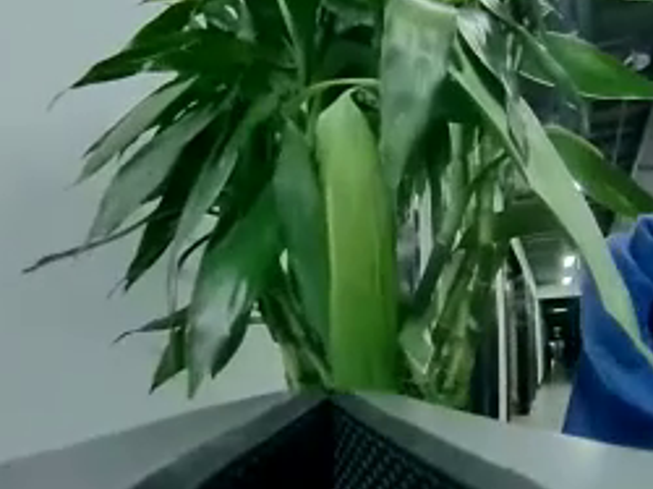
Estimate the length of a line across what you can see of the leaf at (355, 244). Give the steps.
Physical span ≈ 3.0 cm
Endpoints: (327, 246), (392, 243)
Apparent span = √((392 - 327)² + (246 - 243)²) = 65 px
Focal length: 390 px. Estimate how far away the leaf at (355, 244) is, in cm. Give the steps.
Depth = focal length × physical span / apparent span = 390 × 3.0 / 65 = 18.0 cm
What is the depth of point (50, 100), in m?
0.47
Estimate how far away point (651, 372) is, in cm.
15.8
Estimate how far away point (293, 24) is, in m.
0.37
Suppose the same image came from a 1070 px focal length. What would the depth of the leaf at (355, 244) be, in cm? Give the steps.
Depth = focal length × physical span / apparent span = 1070 × 3.0 / 65 = 49.4 cm
